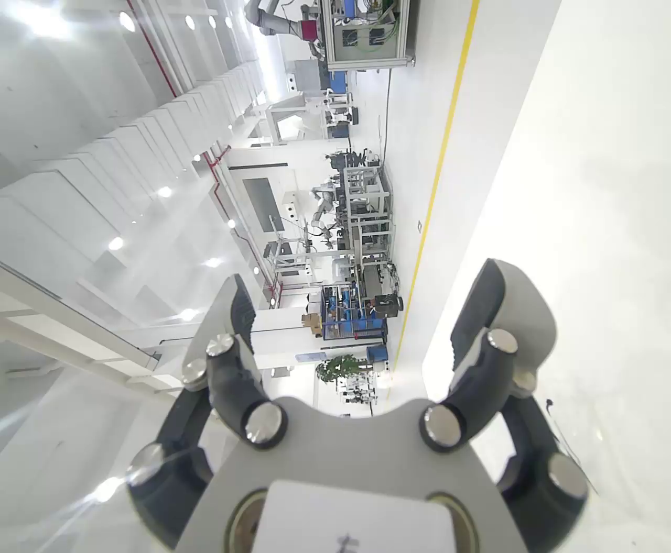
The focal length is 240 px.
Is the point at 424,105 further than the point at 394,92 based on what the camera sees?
No

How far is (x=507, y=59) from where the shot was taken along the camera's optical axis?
1216 mm

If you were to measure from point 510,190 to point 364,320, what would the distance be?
18.763 ft

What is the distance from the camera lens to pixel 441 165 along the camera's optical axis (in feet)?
6.902

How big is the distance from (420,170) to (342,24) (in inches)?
62.20

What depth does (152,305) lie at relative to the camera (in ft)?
22.168

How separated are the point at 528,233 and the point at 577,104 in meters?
0.136

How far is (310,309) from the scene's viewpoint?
618.8cm

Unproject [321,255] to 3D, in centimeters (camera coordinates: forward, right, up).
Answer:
(489.3, -71.3, 7.5)

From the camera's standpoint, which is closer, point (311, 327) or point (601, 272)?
point (601, 272)

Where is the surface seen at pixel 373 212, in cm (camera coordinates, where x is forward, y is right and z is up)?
(440.2, 33.0, 87.4)

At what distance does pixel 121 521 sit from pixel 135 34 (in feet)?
38.822

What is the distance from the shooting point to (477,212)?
1611mm

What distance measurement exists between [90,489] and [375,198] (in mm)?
8457

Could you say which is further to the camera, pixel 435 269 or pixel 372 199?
pixel 372 199

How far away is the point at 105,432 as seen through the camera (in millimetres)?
5284

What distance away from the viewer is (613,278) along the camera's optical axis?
0.664 ft

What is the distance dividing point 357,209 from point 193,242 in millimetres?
6973

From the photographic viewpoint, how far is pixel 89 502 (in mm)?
4665

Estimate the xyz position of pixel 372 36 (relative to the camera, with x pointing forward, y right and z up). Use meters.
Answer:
(2.326, 0.165, 2.213)

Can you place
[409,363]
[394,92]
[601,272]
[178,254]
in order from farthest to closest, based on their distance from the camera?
1. [178,254]
2. [409,363]
3. [394,92]
4. [601,272]

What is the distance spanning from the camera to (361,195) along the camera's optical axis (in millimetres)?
4111

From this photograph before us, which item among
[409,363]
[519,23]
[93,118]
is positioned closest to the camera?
[519,23]
